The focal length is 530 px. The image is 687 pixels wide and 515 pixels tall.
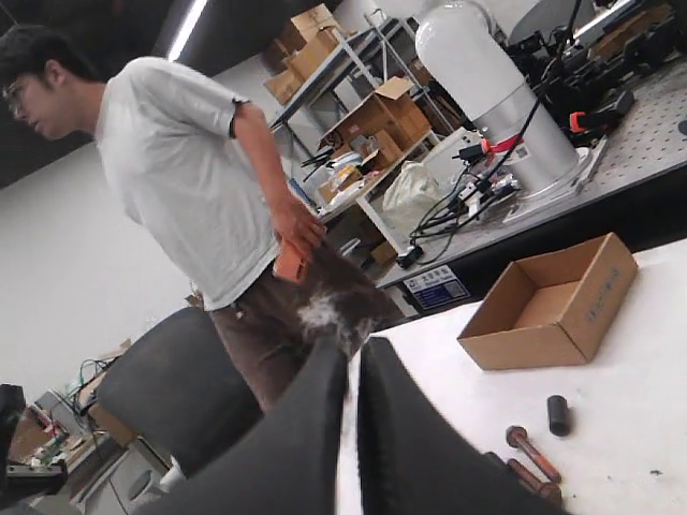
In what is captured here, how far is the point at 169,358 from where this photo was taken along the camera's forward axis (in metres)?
1.738

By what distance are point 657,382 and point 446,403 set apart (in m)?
0.247

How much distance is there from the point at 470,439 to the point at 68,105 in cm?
111.5

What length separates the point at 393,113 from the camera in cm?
401.3

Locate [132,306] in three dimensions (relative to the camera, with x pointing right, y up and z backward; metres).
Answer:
(-1.636, -0.550, -4.068)

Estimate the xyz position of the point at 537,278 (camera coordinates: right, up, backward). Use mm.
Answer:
(253, -58, -701)

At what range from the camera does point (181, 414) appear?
1.676 m

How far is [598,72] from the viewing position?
106.3 cm

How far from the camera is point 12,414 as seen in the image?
0.365 metres

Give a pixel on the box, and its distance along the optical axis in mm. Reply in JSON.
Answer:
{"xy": [553, 305], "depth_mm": 638}

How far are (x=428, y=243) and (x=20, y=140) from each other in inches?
147.42

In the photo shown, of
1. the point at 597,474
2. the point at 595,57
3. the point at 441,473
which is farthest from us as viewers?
the point at 595,57

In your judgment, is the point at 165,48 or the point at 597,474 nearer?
the point at 597,474

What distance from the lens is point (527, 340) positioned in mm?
542

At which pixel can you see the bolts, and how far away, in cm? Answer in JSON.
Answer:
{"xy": [531, 452], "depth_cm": 45.5}

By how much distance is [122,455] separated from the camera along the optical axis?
2284mm

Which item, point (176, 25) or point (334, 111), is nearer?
point (176, 25)

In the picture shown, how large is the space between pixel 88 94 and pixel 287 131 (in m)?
4.001

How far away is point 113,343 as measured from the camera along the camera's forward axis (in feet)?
12.890

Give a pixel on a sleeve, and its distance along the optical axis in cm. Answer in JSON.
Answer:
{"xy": [557, 415], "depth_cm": 46.4}
